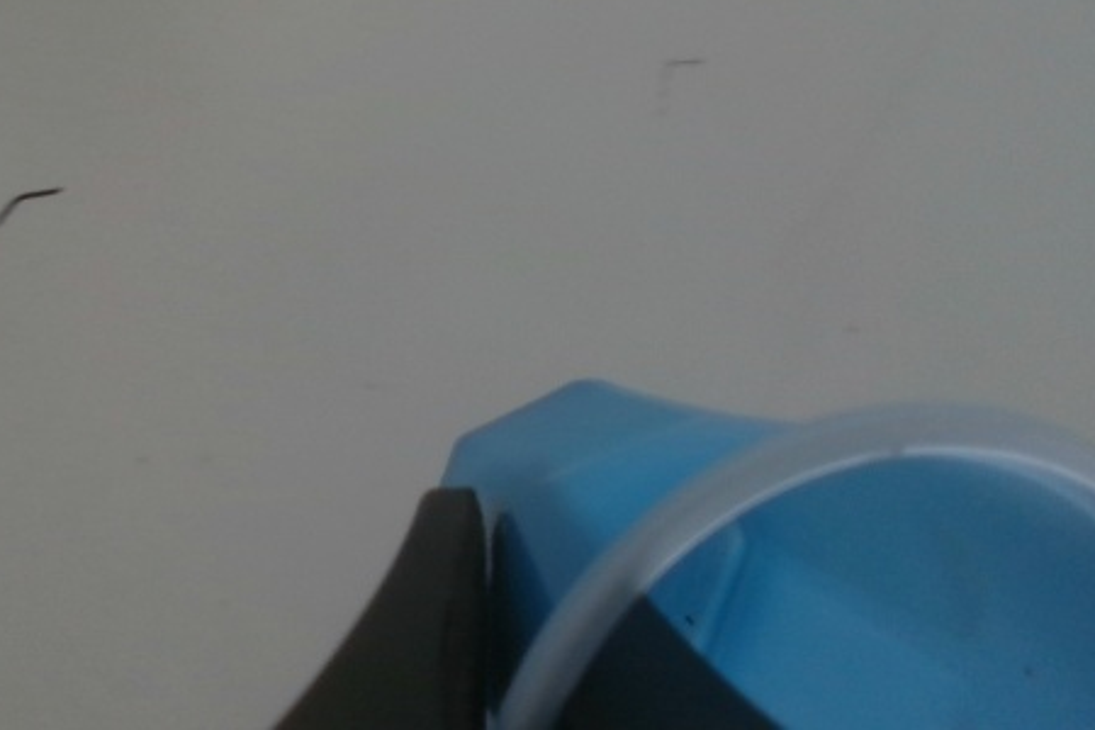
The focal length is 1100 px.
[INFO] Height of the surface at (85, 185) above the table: 0.0 inches.
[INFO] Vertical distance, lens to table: 9.7 inches.
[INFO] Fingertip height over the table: 5.0 inches.
